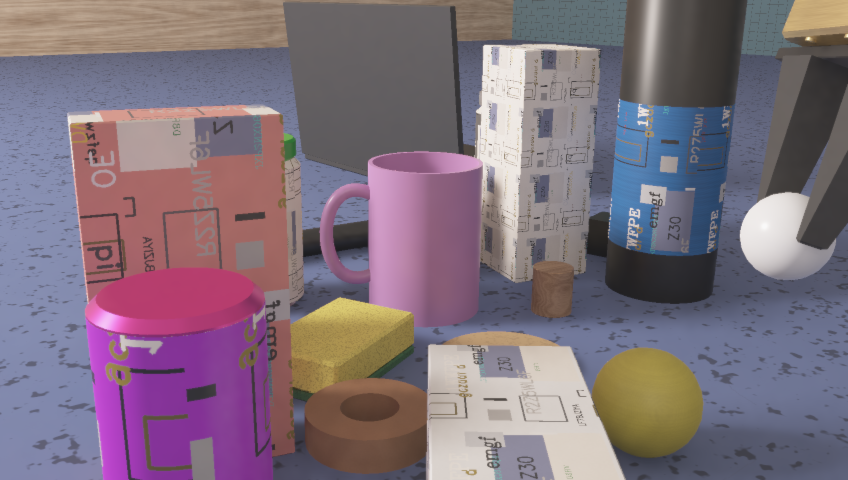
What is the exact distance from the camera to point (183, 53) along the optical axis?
3.294 m

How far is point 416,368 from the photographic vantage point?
53.5 centimetres

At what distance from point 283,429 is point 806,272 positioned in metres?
0.263

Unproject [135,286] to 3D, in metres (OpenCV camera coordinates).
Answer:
(-0.112, 0.018, 0.320)

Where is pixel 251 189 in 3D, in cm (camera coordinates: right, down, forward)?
(-8.1, -2.4, 38.7)

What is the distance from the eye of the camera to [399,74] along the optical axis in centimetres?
98.2

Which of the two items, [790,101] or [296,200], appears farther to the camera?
[296,200]

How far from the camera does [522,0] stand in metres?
4.647

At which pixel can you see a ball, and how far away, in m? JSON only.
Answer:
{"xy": [648, 402], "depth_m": 0.406}

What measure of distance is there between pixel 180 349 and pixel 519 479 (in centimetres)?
12.5

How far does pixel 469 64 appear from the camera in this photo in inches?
116.07

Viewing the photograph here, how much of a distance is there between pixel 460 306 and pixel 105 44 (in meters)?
3.048

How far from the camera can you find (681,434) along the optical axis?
41.0 centimetres

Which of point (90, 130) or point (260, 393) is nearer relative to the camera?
point (260, 393)

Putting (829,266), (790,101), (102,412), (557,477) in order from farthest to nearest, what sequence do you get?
1. (829,266)
2. (790,101)
3. (102,412)
4. (557,477)

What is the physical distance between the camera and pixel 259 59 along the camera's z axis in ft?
9.987

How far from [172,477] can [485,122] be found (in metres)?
0.477

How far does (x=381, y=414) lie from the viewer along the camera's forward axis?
1.516ft
